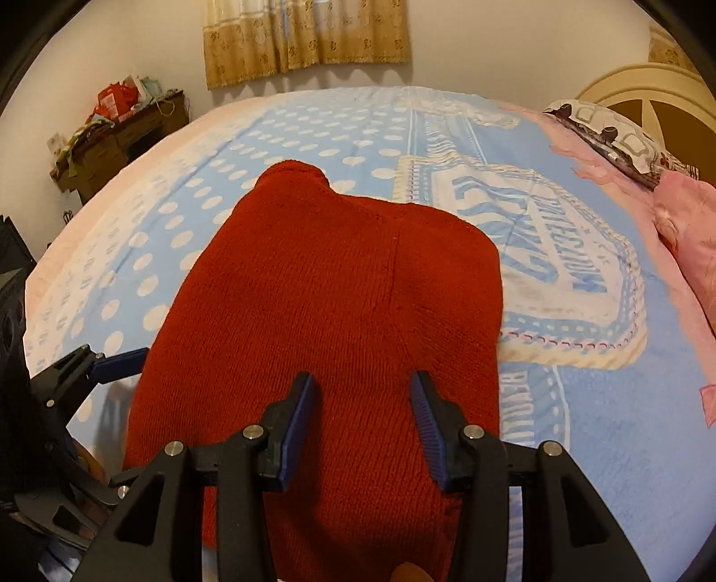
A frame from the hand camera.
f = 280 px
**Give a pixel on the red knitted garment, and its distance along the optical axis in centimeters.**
x=331, y=323, 13.5 cm

